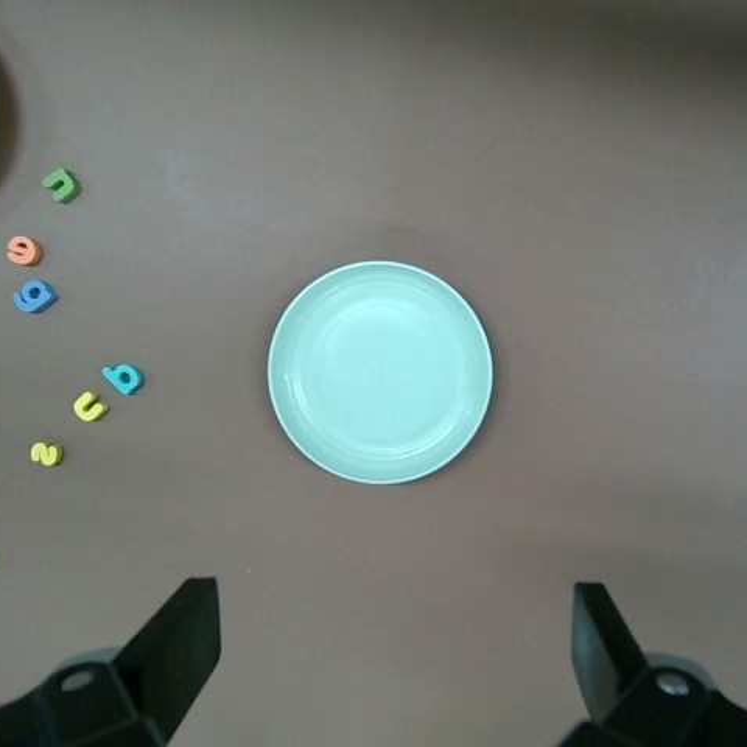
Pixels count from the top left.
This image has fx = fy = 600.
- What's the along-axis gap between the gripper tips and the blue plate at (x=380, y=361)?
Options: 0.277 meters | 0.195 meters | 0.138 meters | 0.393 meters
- 0.393 meters
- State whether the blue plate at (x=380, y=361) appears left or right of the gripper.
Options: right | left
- left
